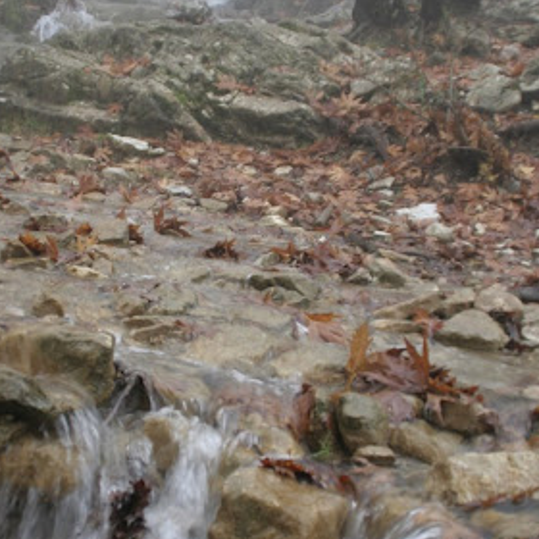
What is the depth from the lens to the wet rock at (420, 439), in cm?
325.2
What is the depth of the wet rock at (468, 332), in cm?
431.6
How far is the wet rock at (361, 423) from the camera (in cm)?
323.4
